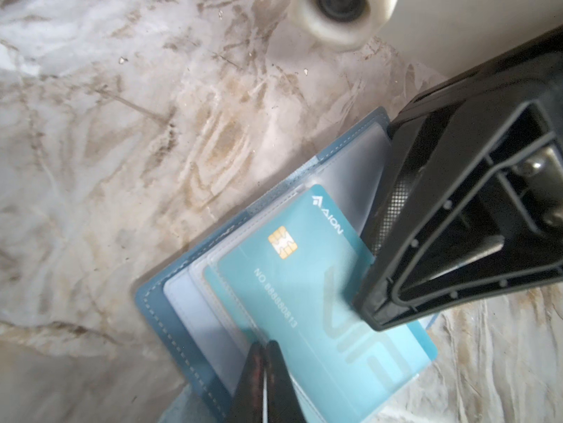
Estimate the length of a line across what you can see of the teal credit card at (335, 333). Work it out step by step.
Real size ≈ 8.1 cm
Edge pixels: (258, 226), (384, 400)
Apparent size = √((384 − 258)² + (400 − 226)²) = 215 px
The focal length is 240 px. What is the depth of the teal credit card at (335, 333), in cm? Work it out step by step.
Distance from the camera = focal length × real size ÷ apparent size = 240 × 8.1 ÷ 215 = 9.0 cm
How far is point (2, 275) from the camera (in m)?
0.09
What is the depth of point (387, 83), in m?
0.17
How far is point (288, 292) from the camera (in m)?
0.10
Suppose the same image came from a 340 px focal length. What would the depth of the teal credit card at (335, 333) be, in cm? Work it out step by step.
Distance from the camera = focal length × real size ÷ apparent size = 340 × 8.1 ÷ 215 = 12.8 cm
